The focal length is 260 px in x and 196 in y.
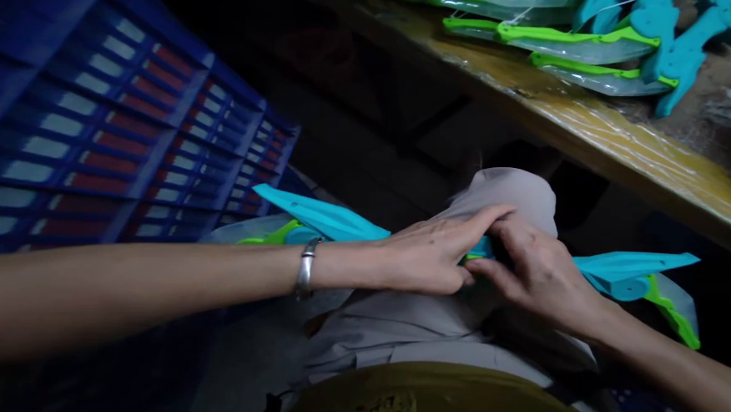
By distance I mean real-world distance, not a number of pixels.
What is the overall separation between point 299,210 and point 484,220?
170 mm

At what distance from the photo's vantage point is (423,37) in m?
0.323

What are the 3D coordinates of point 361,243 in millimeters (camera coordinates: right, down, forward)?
(-1, 38, 219)

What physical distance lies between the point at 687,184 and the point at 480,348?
0.343 m

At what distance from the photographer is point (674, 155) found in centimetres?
21.5

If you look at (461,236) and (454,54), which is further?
(454,54)

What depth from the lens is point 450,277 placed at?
0.203m

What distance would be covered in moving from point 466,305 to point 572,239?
2.712 feet

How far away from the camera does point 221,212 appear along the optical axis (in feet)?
1.757

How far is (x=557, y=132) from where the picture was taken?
268 millimetres

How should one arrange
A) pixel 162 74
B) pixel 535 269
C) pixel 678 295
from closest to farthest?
pixel 535 269 < pixel 678 295 < pixel 162 74

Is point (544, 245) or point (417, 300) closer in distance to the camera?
point (544, 245)

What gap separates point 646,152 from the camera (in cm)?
22.3

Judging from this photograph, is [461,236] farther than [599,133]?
No

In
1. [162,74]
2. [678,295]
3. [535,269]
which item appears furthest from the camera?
[162,74]

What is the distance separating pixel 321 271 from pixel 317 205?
99 millimetres

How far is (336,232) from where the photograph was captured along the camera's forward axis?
0.270 m

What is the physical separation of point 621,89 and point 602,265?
264mm

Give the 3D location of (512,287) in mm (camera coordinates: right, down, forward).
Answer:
(119, 91, 201)

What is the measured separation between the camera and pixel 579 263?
226 mm

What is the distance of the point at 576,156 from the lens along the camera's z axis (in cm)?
28.0

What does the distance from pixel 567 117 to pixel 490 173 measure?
13.9 cm

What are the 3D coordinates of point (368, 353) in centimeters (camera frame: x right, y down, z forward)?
(0.8, 20.0, 30.4)
